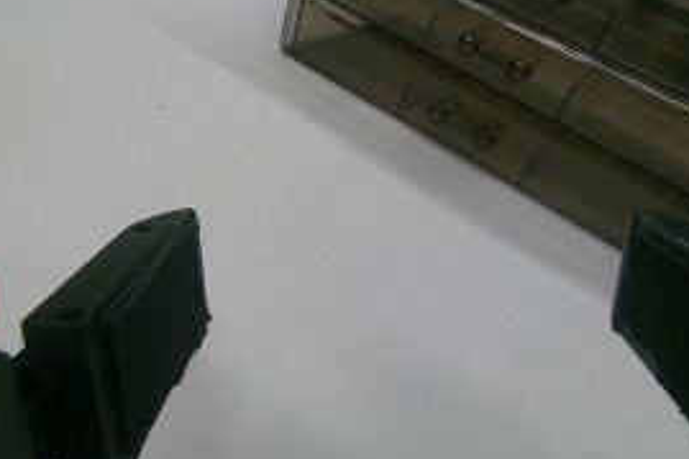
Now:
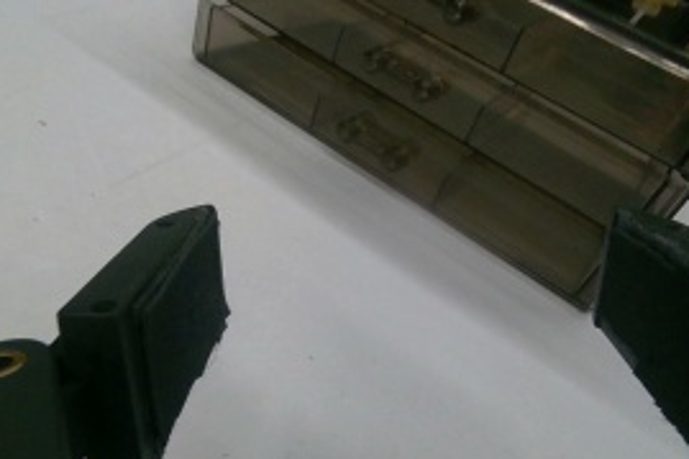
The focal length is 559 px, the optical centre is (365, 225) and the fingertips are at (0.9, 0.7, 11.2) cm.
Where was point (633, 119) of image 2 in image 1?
out of view
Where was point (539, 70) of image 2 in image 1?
[632, 46]
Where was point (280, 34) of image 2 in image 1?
[370, 24]
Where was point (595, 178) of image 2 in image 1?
[686, 150]
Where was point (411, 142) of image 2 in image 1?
[499, 123]
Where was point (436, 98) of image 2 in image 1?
[528, 78]
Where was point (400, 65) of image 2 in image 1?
[492, 47]
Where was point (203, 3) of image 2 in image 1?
out of view
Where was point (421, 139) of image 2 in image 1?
[508, 120]
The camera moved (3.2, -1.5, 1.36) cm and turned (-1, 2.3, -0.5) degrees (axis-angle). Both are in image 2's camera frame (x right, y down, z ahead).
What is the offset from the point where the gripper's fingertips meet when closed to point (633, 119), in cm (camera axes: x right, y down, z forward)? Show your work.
Match in image 1: out of view, so can't triangulate
Estimated depth ≈ 19.6 cm
Right of the camera = (x - centre x) * depth / focal length = (633 - 365) * 19.6 / 559 = 9.4 cm
Down from the camera = (y - centre y) * depth / focal length = (119 - 225) * 19.6 / 559 = -3.7 cm
Offset = (right, down, depth) - fingertips = (9.4, -3.7, 19.6) - (0.9, 0.7, 11.2) = (8.5, -4.4, 8.4) cm
Between the fingers? no
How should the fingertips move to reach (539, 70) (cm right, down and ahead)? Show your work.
Match in image 1: (632, 46)
Lens distortion: small
Corrected for the turn = (632, 46) rotated by (1, -2.3, 0.5) degrees = (608, 41)
Disparity in x = 608 - 539 = 69 px
Pixels from centre = 608 - 365 = 243 px
Depth = (focal length * move right - pixels from centre * move ahead) / disparity = (559 * 3.2 - 243 * 1.36) / 69 = (1788.8 - 330.48) / 69 = 1458.32 / 69 = 21.1 cm
Right of the camera = (x - centre x) * depth / focal length = (539 - 365) * 21.1 / 559 = 6.6 cm
Down from the camera = (y - centre y) * depth / focal length = (70 - 225) * 21.1 / 559 = -5.9 cm
Offset = (right, down, depth) - fingertips = (6.6, -5.9, 21.1) - (0.9, 0.7, 11.2) = (5.7, -6.6, 9.9) cm
Between the fingers? no
